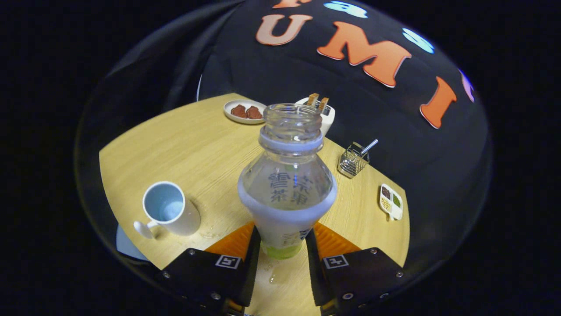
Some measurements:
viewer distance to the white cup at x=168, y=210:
21 centimetres
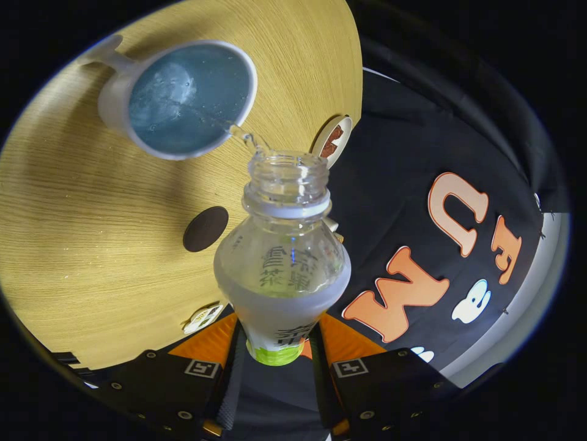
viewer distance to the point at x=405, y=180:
69 centimetres
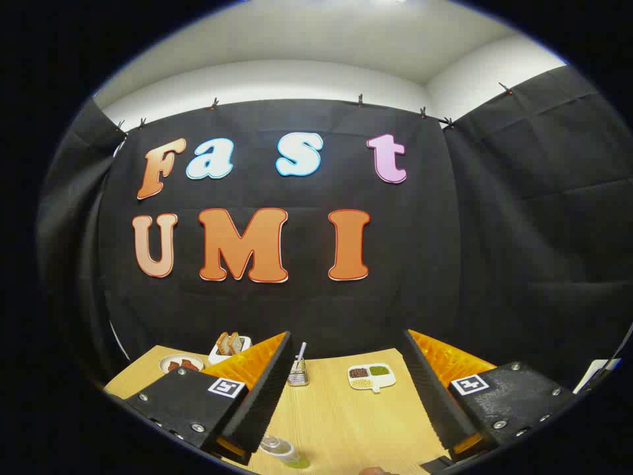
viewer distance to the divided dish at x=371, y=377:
56 centimetres
